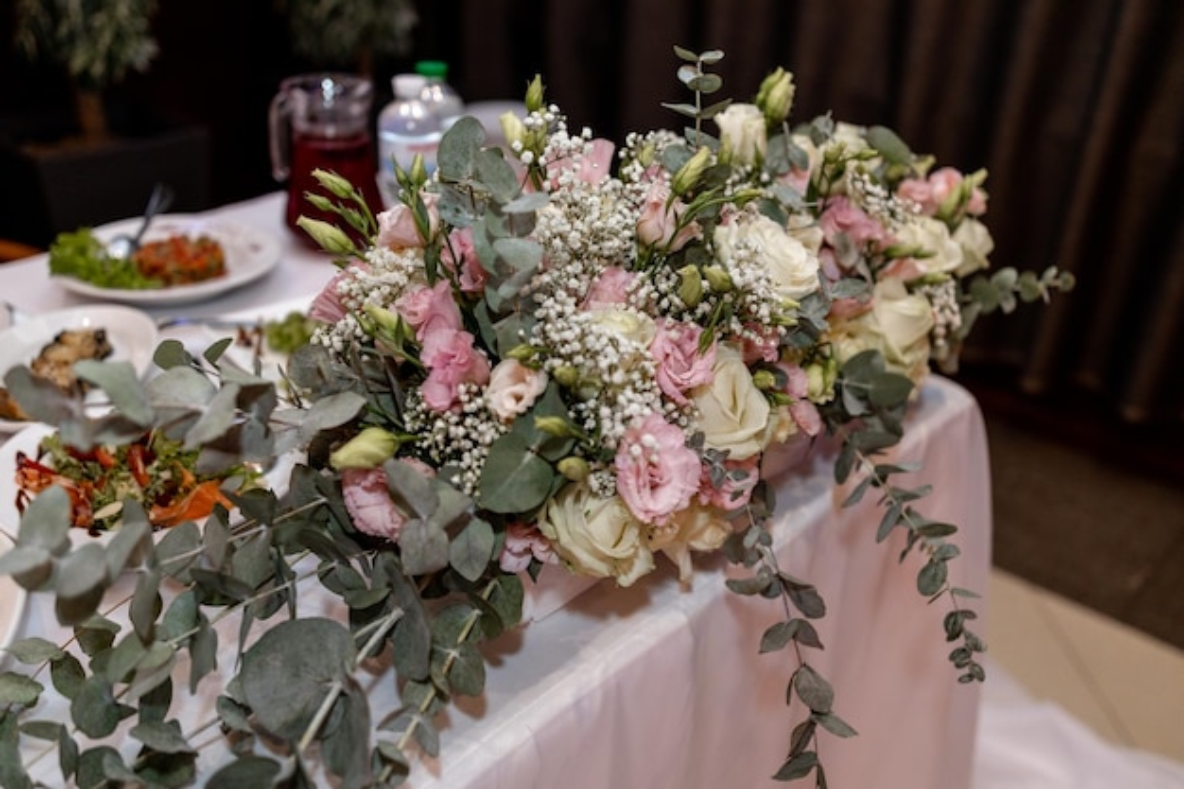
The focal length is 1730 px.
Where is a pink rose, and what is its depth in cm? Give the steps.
Position in the image: (655, 470)
Edges: (651, 415), (661, 525)
Size in the image = sqrt((661 - 651)**2 + (525 - 415)**2) = 110 px
Actual size ~ 7.1 cm
Distance from the camera = focal length * actual size / size in the image = 1730 * 7.1 / 110 = 111.7 cm
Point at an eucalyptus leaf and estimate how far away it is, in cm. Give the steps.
Position in the image: (296, 672)
Edges: (260, 723), (333, 621)
Size in the image = sqrt((333 - 260)**2 + (723 - 621)**2) = 125 px
Actual size ~ 7.8 cm
Distance from the camera = focal length * actual size / size in the image = 1730 * 7.8 / 125 = 108.0 cm
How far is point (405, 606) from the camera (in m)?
1.111
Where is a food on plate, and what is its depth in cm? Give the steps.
Position in the image: (127, 479)
Edges: (17, 473), (252, 483)
Size in the image = sqrt((252 - 17)**2 + (483 - 473)**2) = 235 px
Actual size ~ 17.4 cm
Distance from the camera = focal length * actual size / size in the image = 1730 * 17.4 / 235 = 128.1 cm
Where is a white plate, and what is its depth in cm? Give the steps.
Position in the image: (226, 231)
Edges: (55, 279), (278, 245)
Size in the image = sqrt((278 - 55)**2 + (279 - 245)**2) = 226 px
Actual size ~ 23.5 cm
Distance from the camera = focal length * actual size / size in the image = 1730 * 23.5 / 226 = 179.9 cm
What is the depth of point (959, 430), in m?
1.515
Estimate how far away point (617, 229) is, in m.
1.163
